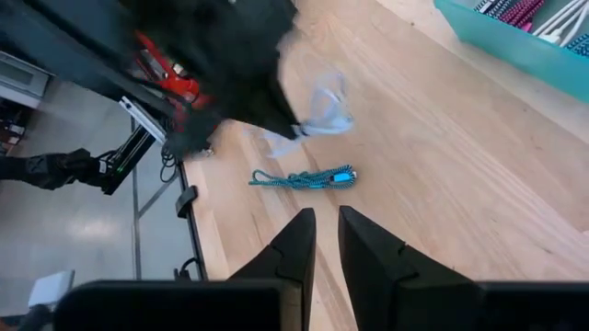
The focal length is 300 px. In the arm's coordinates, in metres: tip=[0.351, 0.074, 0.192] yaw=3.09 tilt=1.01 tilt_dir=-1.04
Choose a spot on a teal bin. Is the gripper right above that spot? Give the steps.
Teal bin: pixel (545, 60)
Spot straight below the gripper: (465, 265)
Gap right in the picture ≈ 0.092 m
Gap up in the picture ≈ 0.138 m
Picture right, in the arm's axes = (cos(yaw), sin(yaw)) = (cos(3.09), sin(3.09)) = (-0.999, 0.052)
Picture up, in the arm's axes = (-sin(yaw), cos(yaw)) = (-0.052, -0.999)
Move = gap right * picture right + gap up * picture up = 0.092 * (-0.999, 0.052) + 0.138 * (-0.052, -0.999) = (-0.099, -0.133) m
Goal = tip + move = (0.351, 0.074) + (-0.099, -0.133) = (0.252, -0.059) m
Length of the move = sqrt((-0.099)^2 + (-0.133)^2) = 0.166 m
Lined up (within 0.02 m)? 0.166 >= 0.02, so no
